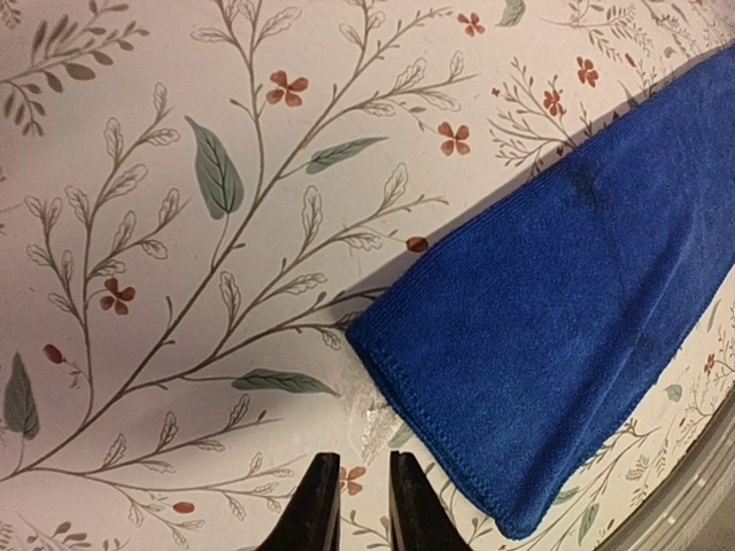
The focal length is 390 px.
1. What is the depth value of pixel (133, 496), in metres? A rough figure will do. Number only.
0.11
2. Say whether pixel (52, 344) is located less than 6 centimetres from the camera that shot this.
No.
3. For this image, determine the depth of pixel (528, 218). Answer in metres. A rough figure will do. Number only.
0.14
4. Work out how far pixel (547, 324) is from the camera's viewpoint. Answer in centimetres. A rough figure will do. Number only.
15
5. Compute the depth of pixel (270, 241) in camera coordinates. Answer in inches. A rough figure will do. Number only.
5
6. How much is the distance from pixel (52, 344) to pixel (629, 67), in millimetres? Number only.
297
